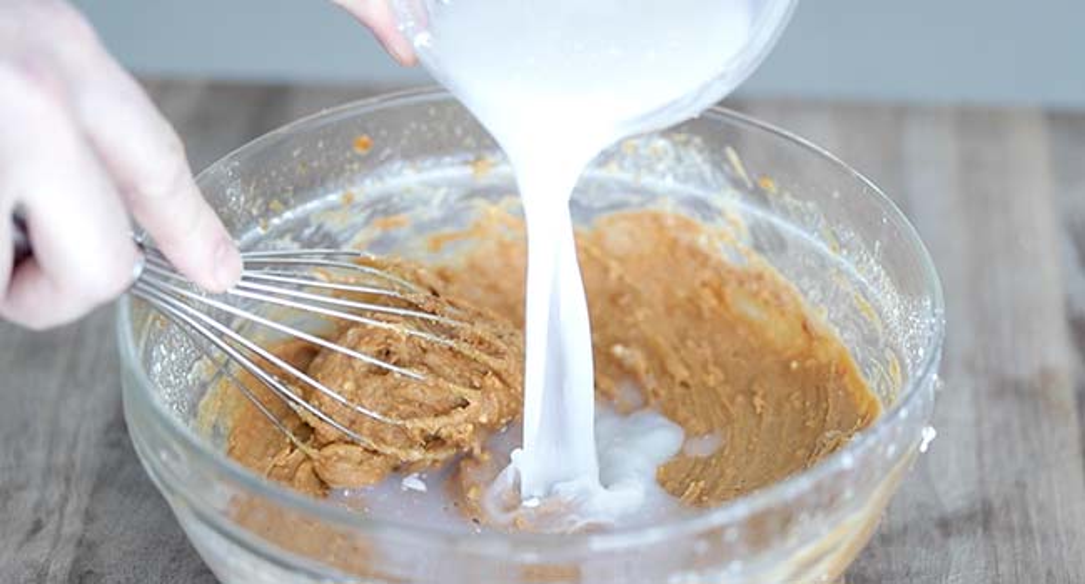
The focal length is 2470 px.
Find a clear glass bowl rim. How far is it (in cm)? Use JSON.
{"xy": [545, 541], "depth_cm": 67.0}
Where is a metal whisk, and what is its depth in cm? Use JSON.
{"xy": [287, 294], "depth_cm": 76.8}
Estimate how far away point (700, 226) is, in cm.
89.0
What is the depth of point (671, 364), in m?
0.860
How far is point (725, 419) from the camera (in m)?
0.835
